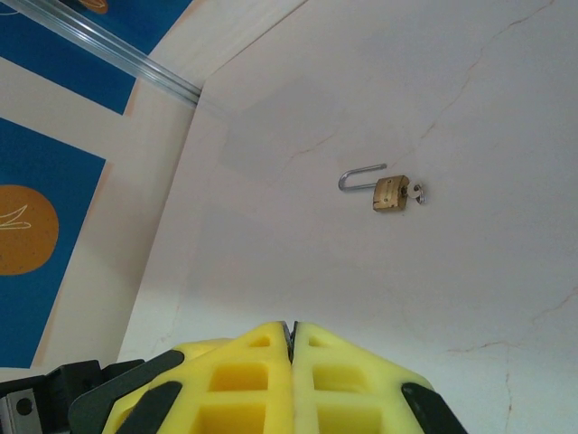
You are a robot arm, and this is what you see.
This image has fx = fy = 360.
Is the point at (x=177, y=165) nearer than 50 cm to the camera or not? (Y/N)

N

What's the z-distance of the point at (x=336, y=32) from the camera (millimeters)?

472

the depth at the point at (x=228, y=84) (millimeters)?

713

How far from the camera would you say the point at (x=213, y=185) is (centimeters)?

60.3

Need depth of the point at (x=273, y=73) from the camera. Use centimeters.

57.6

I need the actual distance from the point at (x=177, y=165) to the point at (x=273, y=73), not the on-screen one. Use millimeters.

367

